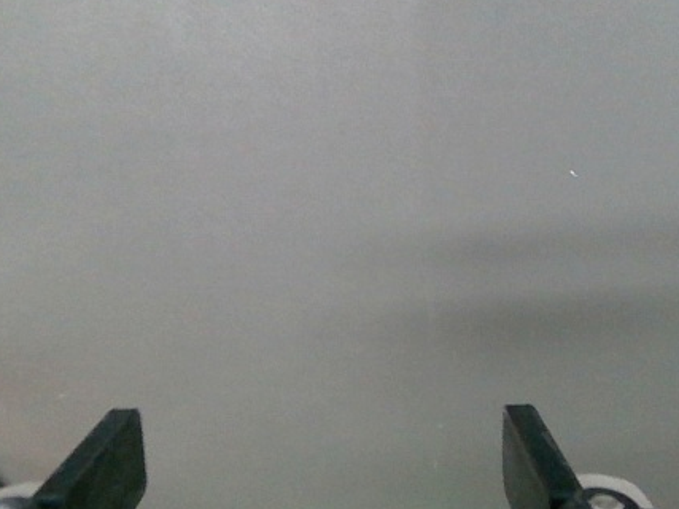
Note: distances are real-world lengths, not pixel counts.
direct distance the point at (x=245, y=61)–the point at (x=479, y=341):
34.3 centimetres
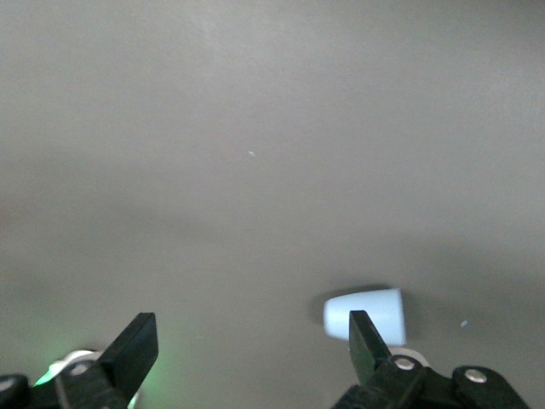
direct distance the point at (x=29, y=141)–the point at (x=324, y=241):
53.9 centimetres
